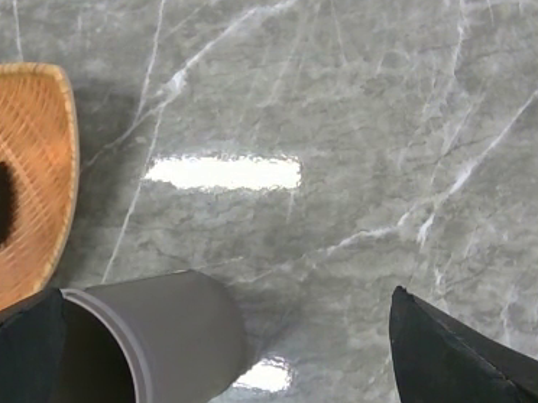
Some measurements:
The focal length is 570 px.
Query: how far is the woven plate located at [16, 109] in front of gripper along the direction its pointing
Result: 29.8 centimeters
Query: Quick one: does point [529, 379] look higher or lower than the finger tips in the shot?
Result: lower
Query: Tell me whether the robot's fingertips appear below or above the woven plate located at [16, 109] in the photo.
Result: below
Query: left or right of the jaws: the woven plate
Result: left
